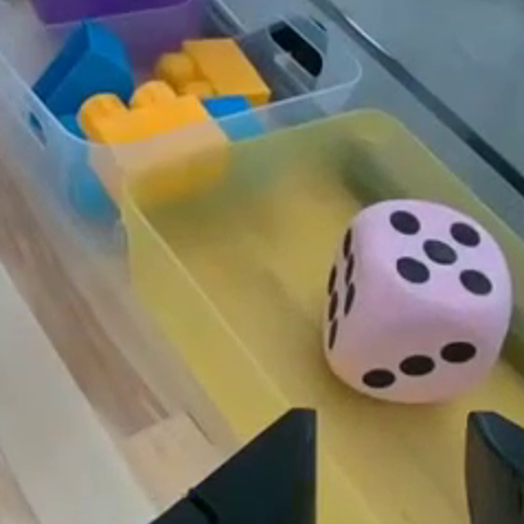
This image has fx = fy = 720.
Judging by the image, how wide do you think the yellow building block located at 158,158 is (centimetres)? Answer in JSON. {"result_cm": 6.7}
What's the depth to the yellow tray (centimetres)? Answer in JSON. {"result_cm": 42.6}
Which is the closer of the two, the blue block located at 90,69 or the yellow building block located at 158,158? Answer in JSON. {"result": "yellow building block"}
